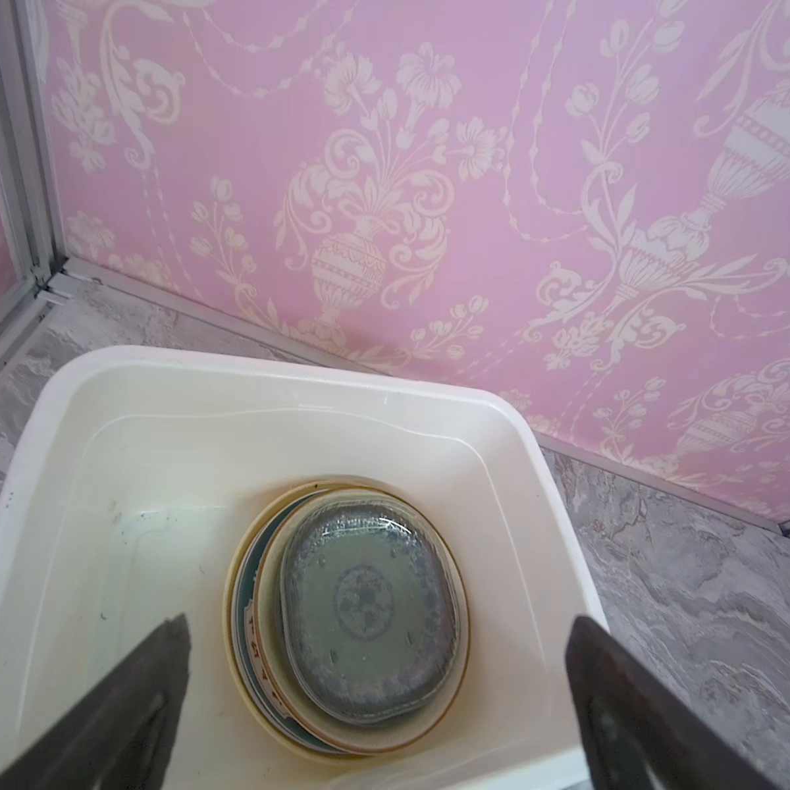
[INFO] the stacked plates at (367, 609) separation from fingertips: 289 millimetres
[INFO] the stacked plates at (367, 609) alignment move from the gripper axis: 6 millimetres to the left, 223 millimetres down
